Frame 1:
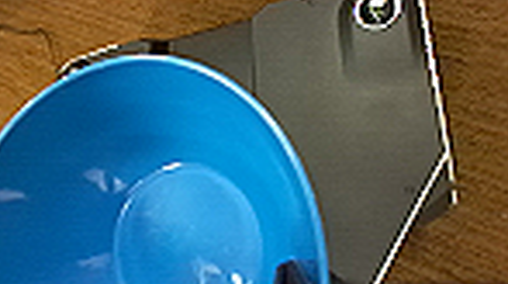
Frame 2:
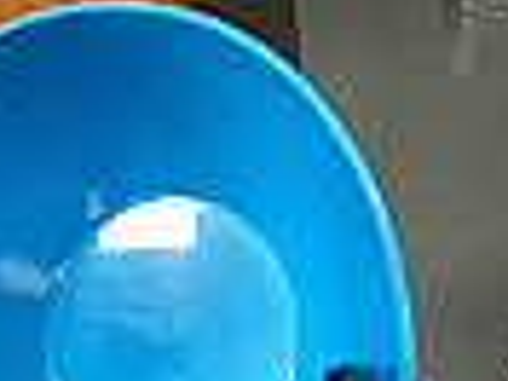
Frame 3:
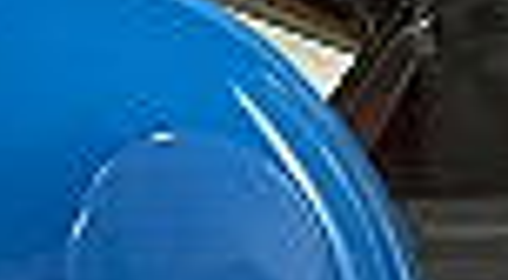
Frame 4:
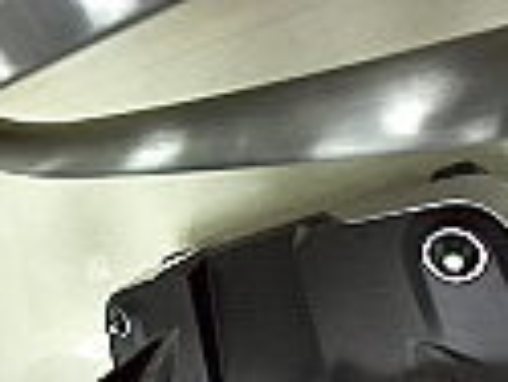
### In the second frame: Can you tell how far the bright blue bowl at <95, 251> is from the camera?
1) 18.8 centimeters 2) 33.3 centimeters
1

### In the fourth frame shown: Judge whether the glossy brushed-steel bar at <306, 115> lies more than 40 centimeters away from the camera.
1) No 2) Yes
1

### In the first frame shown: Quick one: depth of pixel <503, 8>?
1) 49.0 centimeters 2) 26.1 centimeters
1

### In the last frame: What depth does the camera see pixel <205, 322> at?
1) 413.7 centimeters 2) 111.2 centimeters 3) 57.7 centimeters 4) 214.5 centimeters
3

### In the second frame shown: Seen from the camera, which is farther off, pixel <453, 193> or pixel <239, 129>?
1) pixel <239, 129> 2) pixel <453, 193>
2

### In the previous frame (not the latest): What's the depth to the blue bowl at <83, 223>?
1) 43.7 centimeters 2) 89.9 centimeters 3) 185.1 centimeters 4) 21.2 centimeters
4

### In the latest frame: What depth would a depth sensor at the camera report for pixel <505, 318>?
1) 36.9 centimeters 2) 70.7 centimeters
1

